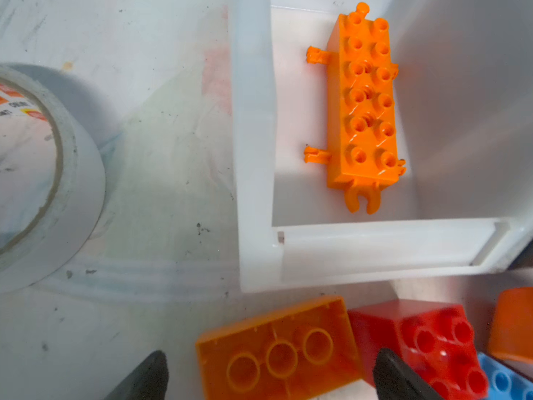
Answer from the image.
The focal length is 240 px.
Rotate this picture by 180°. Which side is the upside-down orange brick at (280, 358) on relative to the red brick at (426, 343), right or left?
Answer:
right
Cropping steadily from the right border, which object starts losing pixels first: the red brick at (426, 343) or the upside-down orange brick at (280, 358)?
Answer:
the red brick
